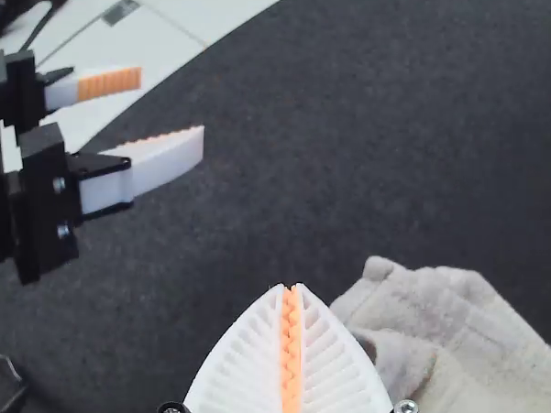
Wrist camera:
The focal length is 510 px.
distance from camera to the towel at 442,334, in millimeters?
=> 241
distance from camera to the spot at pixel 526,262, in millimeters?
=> 268
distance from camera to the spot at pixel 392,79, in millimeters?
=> 371
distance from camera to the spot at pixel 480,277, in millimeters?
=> 255
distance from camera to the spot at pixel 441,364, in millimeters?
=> 234
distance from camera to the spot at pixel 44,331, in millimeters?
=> 330
